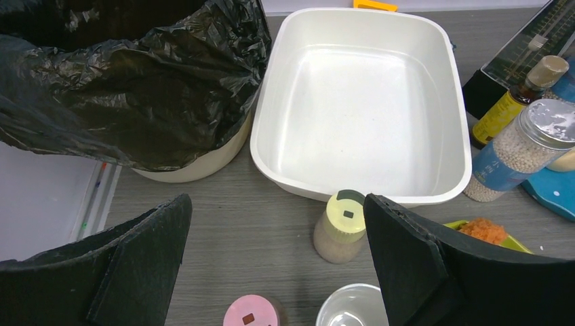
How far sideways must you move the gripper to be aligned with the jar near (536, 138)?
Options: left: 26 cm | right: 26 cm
right: 26 cm
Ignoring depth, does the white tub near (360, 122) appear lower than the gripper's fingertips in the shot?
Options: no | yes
no
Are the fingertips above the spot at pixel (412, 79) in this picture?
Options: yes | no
no
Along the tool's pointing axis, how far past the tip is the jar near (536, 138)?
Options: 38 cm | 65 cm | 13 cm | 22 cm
13 cm
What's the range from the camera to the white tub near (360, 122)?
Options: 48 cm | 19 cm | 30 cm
48 cm
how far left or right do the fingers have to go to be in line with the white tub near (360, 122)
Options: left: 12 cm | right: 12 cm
right: 12 cm
